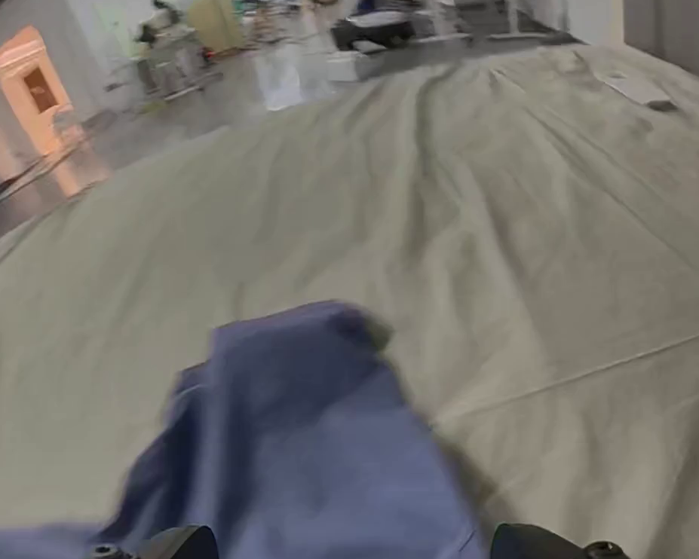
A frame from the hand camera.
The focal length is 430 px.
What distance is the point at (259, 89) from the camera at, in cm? I'd say 369.4 cm.
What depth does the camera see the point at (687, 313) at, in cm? About 22.1 cm from the camera.
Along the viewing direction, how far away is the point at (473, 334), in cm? That's 25.8 cm.
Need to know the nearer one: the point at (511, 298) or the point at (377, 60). The point at (511, 298), it seems.
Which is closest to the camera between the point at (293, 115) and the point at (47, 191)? Going with the point at (293, 115).
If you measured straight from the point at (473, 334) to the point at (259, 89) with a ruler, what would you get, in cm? Straight line: 398.6 cm.
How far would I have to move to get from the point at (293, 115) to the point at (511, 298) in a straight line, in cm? Best guess: 61.0 cm.
